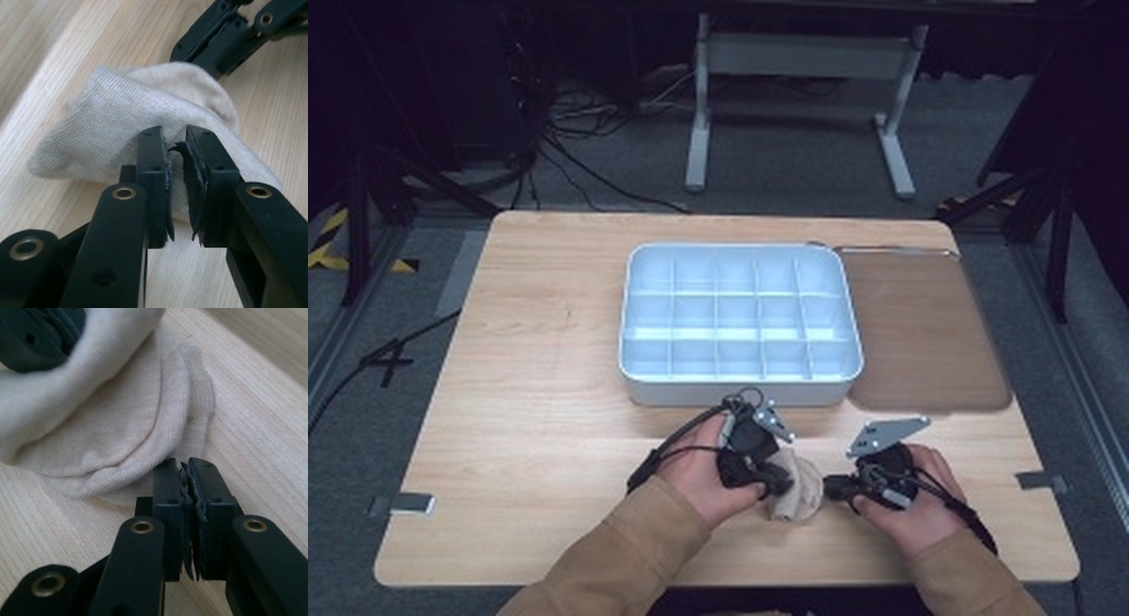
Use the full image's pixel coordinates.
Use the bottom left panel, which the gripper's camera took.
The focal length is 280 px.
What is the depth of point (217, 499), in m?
0.067
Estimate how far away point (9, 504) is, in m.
0.121
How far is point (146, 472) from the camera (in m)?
0.089
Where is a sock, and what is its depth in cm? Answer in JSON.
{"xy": [99, 429], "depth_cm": 9.2}
